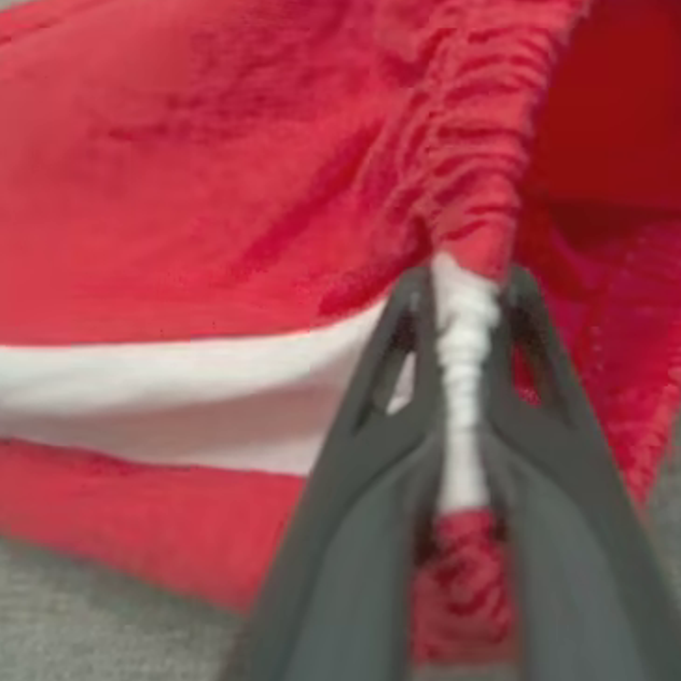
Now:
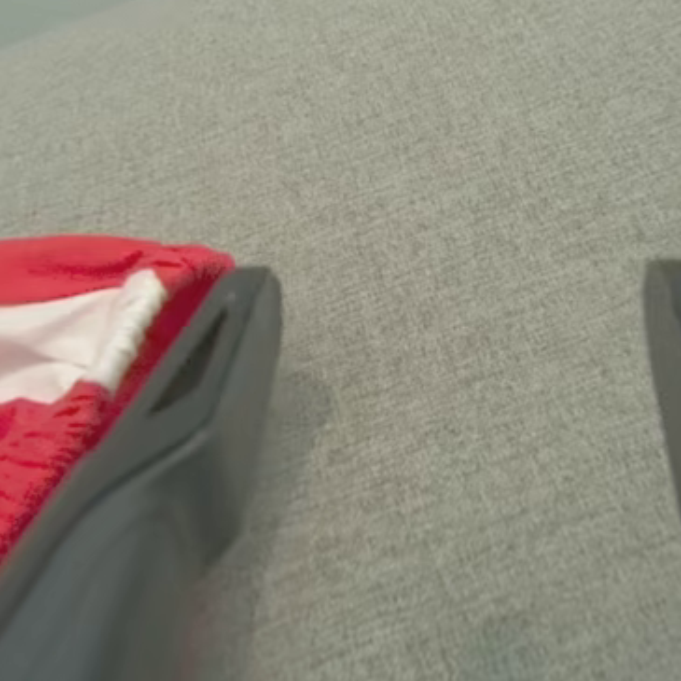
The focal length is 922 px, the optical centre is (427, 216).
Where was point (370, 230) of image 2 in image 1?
out of view
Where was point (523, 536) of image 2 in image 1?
out of view
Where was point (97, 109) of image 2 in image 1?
out of view
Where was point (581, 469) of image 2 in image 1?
out of view
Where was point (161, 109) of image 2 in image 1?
out of view
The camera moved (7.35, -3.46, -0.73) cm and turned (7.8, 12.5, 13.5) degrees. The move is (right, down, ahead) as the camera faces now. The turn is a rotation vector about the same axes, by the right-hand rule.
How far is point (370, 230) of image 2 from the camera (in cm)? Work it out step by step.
Same point in image 1: out of view, so can't triangulate
Estimated depth ≈ 22.3 cm
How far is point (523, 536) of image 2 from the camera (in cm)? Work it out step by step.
Same point in image 1: out of view, so can't triangulate
Estimated depth ≈ 15.9 cm
